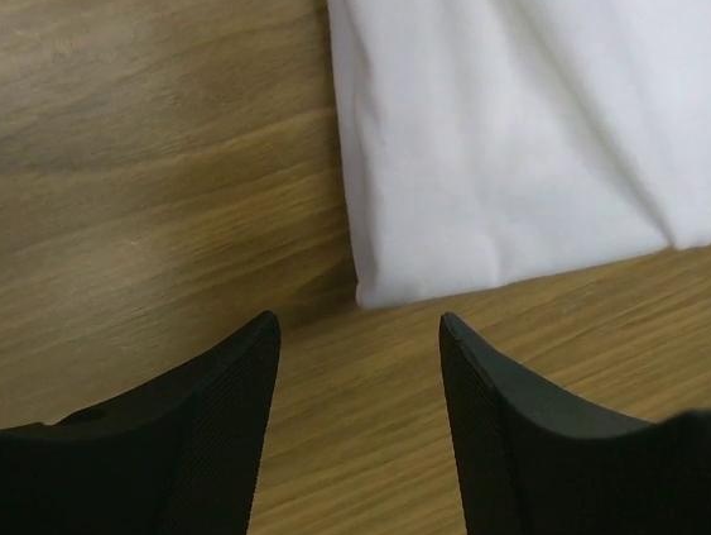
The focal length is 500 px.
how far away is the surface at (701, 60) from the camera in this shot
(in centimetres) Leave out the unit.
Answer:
15.6
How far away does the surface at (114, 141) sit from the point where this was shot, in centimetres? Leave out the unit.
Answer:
13.8
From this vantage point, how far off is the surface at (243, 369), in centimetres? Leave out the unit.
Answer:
10.9
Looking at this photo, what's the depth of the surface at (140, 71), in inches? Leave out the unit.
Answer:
5.2
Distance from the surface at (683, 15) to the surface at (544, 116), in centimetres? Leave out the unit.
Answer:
5.5
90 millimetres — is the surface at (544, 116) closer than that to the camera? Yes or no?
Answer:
No.
